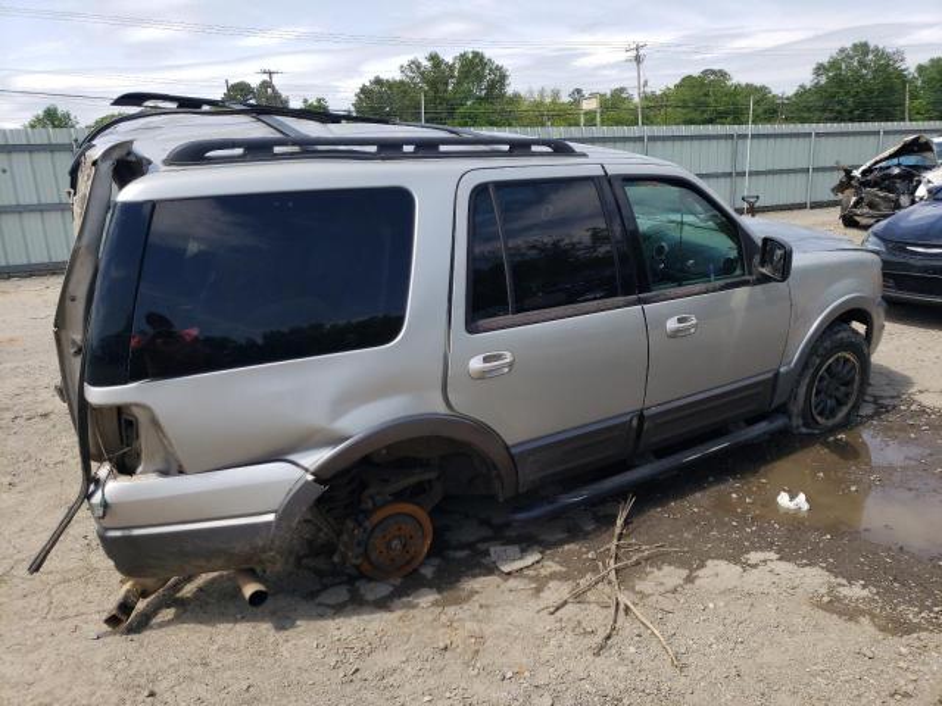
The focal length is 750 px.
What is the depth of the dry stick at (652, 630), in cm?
313.7
